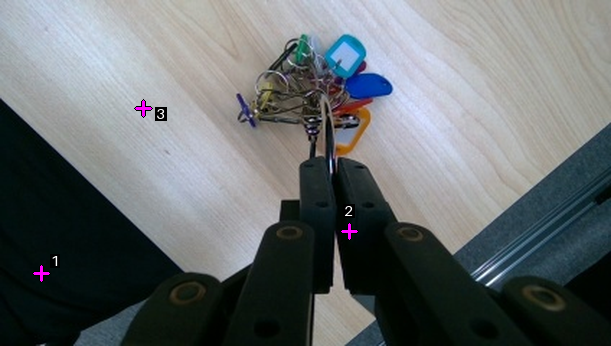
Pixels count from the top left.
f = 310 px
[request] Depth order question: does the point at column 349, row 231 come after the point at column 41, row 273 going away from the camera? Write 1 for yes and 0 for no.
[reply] 0
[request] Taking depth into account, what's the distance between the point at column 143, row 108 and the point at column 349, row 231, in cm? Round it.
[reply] 19 cm
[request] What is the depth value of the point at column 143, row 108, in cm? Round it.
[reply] 21 cm
